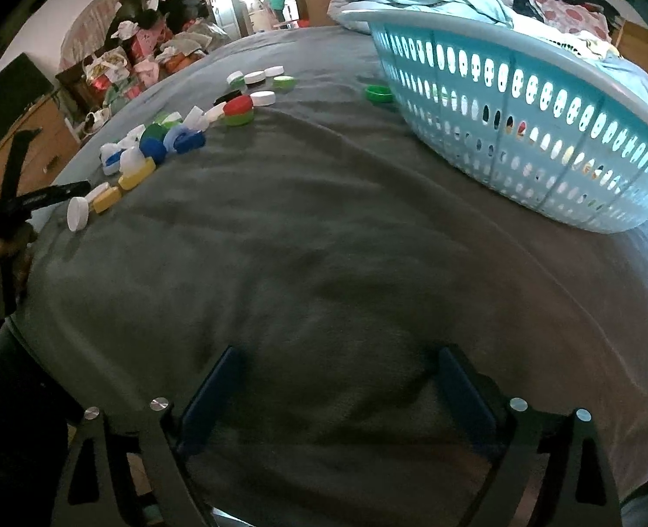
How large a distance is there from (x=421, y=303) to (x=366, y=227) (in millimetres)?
50

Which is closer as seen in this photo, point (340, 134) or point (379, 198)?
point (379, 198)

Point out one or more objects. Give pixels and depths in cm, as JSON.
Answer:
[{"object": "caps", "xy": [173, 138], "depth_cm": 20.7}, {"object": "light blue slotted basket", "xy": [530, 125], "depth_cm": 8.4}, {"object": "green cap", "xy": [379, 93], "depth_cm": 24.2}]

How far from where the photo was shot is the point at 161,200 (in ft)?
0.572

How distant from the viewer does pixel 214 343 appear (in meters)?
0.111

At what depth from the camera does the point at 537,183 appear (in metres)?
0.109

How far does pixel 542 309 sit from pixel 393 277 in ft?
0.267

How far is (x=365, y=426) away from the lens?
86 mm

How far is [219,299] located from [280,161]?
111 mm

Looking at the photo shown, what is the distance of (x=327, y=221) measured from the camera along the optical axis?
144 mm

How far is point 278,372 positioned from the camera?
102mm

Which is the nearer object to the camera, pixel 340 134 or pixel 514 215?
pixel 514 215

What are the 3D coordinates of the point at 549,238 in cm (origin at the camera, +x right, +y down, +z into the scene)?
(13.8, -1.7, 12.0)

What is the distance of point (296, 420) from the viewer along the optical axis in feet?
0.296

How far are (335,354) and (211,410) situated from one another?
0.053m

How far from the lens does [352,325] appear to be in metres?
0.110

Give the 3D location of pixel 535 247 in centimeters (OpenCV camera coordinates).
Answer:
(12.2, -1.1, 11.9)
